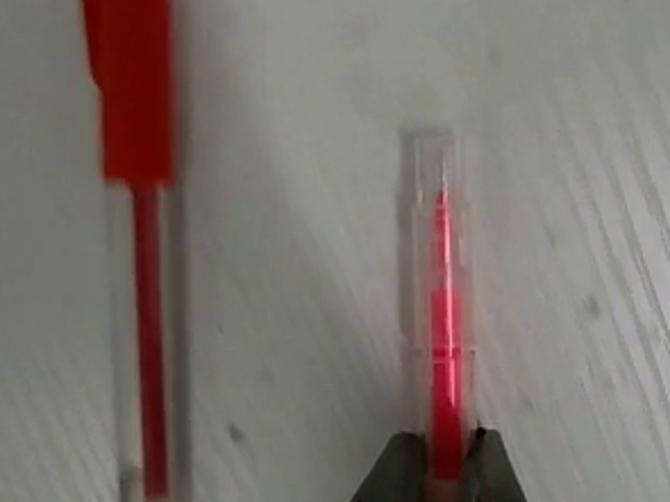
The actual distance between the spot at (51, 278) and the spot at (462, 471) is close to 71 millimeters.
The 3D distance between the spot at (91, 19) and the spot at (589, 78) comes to 75 millimeters.
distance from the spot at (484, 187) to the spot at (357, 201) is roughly 20 millimeters
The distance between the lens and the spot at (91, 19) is 142 millimeters.
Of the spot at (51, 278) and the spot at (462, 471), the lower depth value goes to the spot at (462, 471).
